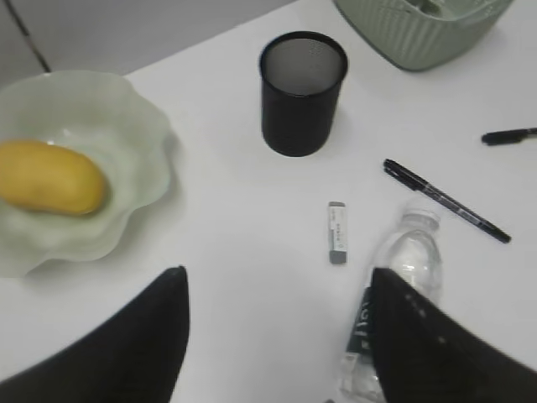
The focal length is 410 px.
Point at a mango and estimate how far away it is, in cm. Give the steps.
Position in the image: (45, 176)
Edges: (48, 211), (56, 145)
Apparent size = sqrt((56 - 48)^2 + (211 - 145)^2) = 66 px
Actual size ≈ 5.9 cm
Distance = focal length * actual size / apparent size = 410 * 5.9 / 66 = 36.7 cm
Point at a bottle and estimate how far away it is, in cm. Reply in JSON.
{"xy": [409, 252], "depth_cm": 35.8}
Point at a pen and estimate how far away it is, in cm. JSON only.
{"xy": [398, 171], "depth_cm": 40.6}
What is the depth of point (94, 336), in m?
0.081
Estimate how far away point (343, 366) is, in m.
0.329
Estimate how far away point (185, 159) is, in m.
0.417
